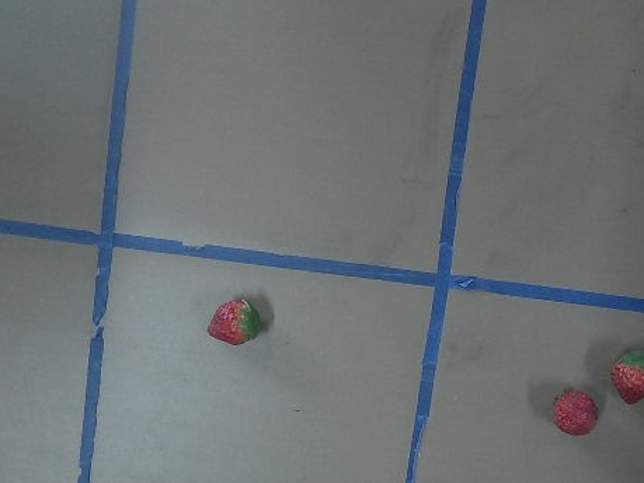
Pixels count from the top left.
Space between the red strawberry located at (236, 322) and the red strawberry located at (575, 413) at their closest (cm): 21.6
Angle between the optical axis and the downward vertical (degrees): 4
